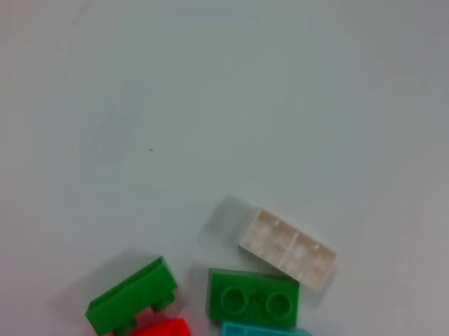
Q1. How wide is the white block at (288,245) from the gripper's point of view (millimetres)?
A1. 15 millimetres

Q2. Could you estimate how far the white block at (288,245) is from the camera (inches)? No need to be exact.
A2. 7 inches

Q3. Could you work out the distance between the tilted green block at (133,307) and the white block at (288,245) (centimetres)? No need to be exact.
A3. 6 centimetres

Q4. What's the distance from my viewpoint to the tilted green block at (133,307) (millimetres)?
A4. 175 millimetres

